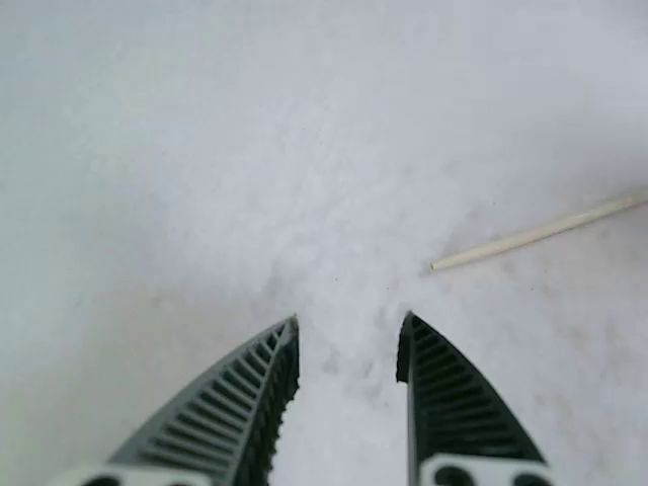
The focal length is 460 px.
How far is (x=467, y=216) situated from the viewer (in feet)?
0.603

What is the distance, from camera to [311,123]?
202 millimetres

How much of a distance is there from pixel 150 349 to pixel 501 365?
0.128 m

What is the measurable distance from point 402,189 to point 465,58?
72mm

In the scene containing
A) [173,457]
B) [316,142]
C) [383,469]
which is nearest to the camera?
[173,457]

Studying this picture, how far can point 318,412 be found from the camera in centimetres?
16.2

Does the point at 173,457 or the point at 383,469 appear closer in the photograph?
the point at 173,457

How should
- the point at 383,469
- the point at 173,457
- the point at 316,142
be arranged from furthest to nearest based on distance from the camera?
the point at 316,142 > the point at 383,469 > the point at 173,457

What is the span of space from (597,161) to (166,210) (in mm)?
178

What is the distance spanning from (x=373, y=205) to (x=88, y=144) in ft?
0.418

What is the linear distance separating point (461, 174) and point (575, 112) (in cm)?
5.8

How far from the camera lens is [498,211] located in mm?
184

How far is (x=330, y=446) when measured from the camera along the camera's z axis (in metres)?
0.158

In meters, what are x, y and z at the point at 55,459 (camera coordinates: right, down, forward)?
(-0.090, 0.077, 0.160)

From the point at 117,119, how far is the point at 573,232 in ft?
0.647

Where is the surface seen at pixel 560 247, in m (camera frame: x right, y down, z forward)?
(0.095, 0.004, 0.178)

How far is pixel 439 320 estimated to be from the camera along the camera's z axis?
17.0 cm

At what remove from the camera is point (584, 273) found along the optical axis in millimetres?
174

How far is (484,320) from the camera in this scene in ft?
0.558

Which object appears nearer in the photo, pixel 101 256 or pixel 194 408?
pixel 194 408

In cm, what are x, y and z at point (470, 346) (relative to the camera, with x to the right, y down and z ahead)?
(5.7, 4.0, 16.7)

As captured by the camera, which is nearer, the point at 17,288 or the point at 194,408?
the point at 194,408

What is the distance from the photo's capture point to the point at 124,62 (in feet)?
0.716
